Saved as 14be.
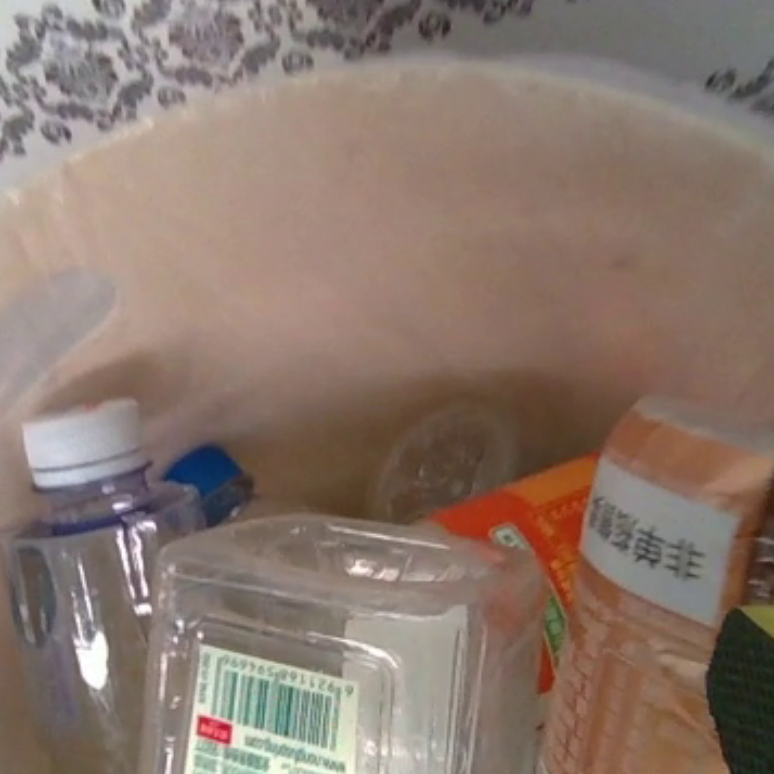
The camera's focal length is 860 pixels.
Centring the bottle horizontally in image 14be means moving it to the right.
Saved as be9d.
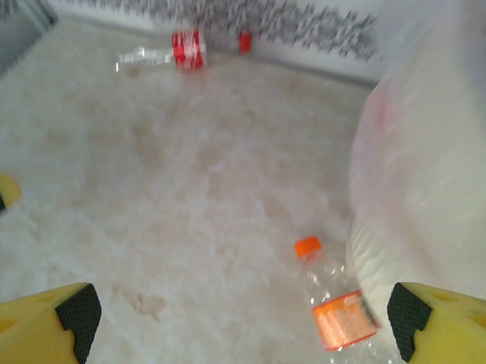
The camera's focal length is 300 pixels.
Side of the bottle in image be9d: right.
